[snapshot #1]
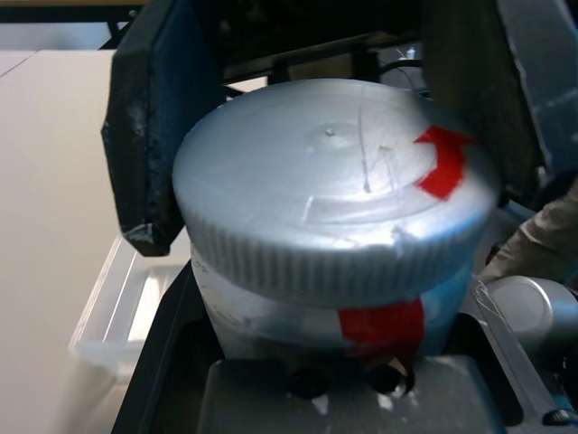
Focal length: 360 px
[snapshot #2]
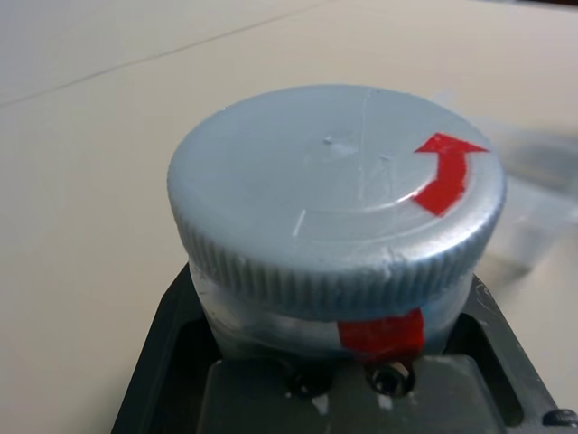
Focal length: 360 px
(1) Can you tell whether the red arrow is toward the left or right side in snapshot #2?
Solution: right
